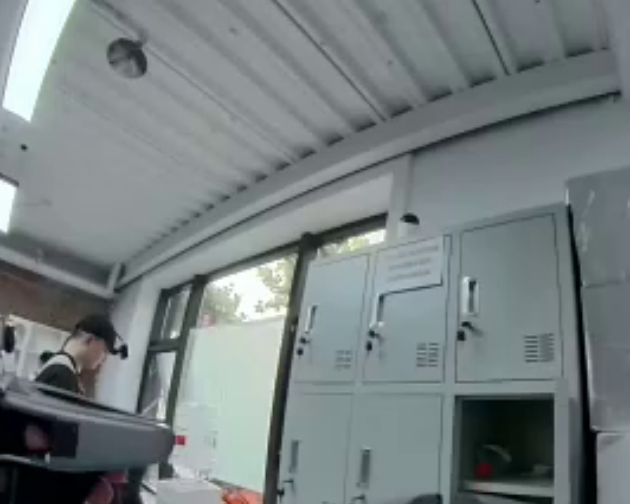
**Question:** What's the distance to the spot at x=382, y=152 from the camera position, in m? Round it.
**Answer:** 1.9 meters

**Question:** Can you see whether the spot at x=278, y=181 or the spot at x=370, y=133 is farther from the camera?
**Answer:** The spot at x=278, y=181

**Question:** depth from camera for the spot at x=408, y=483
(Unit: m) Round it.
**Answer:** 0.7 meters

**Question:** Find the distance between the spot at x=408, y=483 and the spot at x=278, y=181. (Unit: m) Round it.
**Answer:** 2.1 meters

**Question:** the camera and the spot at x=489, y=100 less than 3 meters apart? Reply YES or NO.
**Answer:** YES

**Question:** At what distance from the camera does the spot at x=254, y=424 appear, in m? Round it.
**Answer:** 2.3 meters

